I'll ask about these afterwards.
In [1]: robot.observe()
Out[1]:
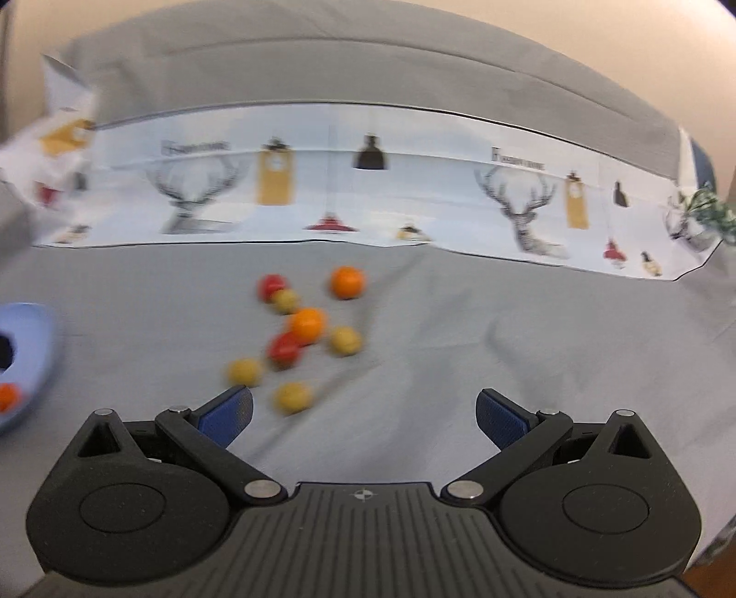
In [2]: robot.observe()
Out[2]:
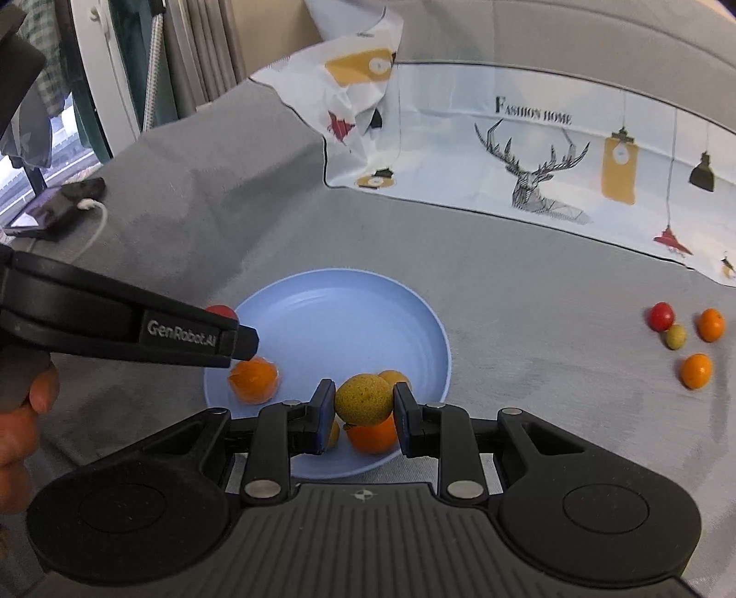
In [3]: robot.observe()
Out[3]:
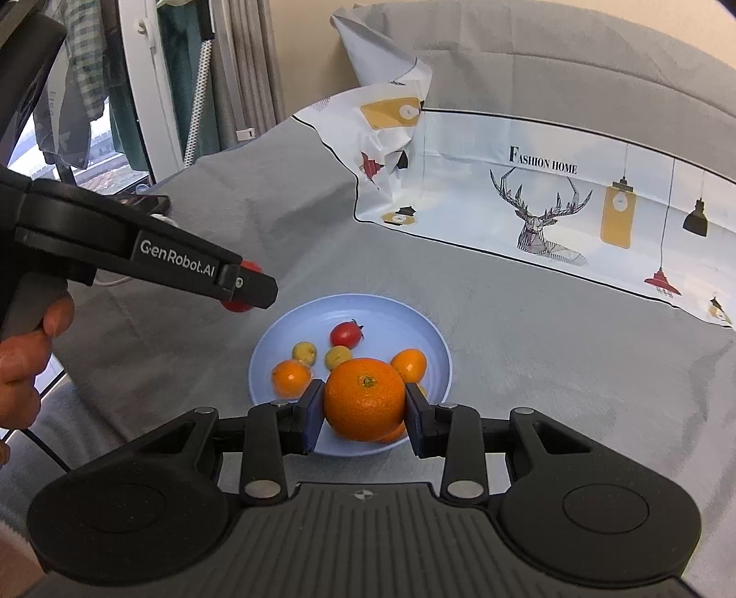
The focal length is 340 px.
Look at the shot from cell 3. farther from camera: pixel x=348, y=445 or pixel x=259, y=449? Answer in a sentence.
It would be pixel x=348, y=445.
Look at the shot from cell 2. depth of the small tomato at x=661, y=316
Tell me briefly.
260 mm from the camera.
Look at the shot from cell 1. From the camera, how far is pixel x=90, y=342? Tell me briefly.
Roughly 281 mm.
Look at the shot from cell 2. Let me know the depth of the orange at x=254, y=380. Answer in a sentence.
It's roughly 240 mm from the lens.
